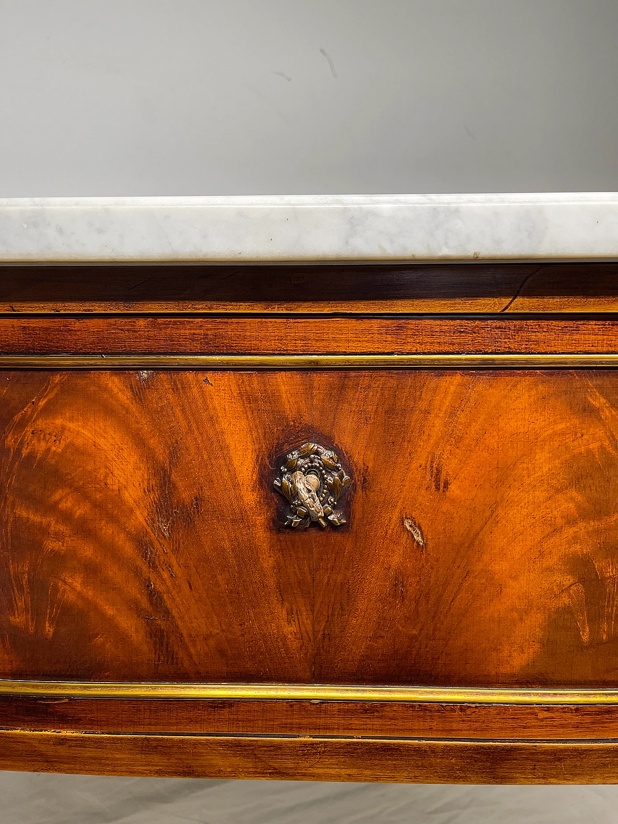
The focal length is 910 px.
(1) Estimate depth: the bronze keyhole ornament. Answer in cm.
Solution: Approximately 44.9 cm.
(2) Judging by the image, how wide do you think the bronze keyhole ornament is (cm)?
Solution: 3.7 cm
